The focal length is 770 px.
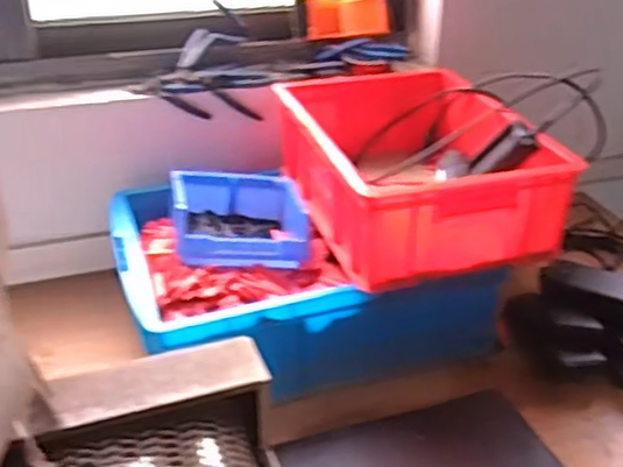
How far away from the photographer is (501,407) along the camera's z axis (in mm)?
983

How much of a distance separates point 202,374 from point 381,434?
1.033 feet

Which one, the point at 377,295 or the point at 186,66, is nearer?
the point at 377,295

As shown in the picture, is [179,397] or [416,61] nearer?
[179,397]

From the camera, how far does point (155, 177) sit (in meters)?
1.198

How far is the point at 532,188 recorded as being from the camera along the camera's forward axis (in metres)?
0.917

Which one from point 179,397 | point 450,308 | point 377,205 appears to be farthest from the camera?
point 450,308

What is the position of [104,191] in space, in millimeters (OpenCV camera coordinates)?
(-318, -64, 1192)

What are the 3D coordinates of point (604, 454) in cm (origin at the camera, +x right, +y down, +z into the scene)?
(35.7, 26.9, 93.5)

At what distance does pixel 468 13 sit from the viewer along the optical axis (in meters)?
1.217

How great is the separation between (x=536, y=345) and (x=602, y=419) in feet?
0.485

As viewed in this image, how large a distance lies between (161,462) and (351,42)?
2.602ft

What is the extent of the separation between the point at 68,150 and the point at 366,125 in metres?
0.458

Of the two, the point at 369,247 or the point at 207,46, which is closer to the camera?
the point at 369,247

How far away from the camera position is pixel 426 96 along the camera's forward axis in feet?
4.085

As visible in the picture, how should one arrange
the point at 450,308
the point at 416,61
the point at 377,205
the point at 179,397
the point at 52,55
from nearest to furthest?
1. the point at 179,397
2. the point at 377,205
3. the point at 450,308
4. the point at 52,55
5. the point at 416,61

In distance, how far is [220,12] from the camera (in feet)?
4.059

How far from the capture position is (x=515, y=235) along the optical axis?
0.965 m

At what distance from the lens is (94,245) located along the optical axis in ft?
4.012

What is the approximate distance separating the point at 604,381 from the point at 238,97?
2.209 feet

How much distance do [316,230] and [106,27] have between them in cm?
46.3

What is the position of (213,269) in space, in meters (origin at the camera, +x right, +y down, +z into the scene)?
(-0.125, 0.046, 0.990)

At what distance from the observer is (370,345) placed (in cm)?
101.6
